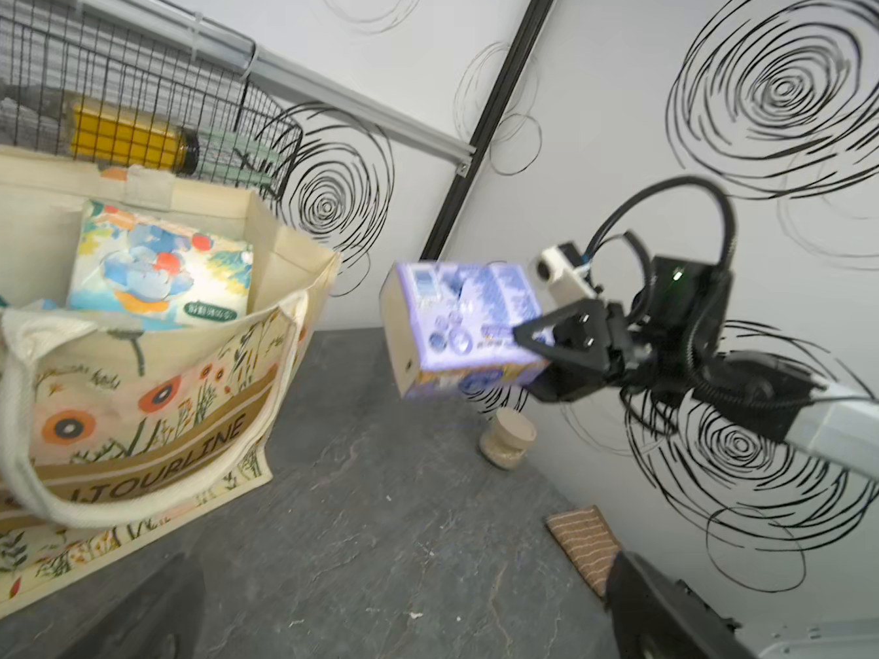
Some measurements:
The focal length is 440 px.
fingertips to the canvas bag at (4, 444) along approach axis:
11 centimetres
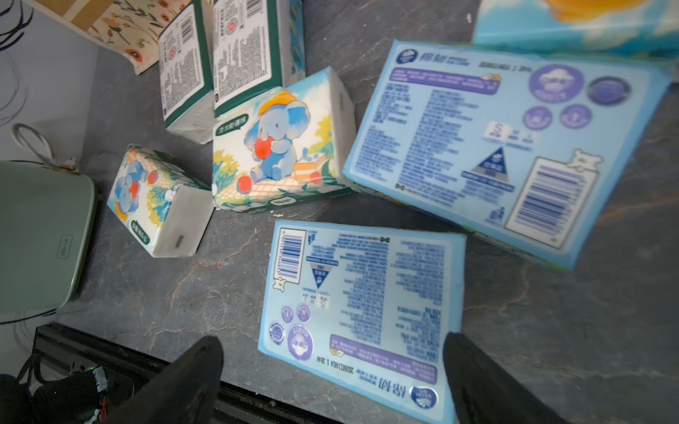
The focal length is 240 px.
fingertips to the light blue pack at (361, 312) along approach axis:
4 centimetres
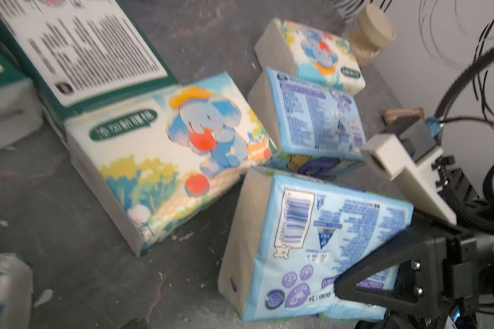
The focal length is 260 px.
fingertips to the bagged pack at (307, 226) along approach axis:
8 centimetres
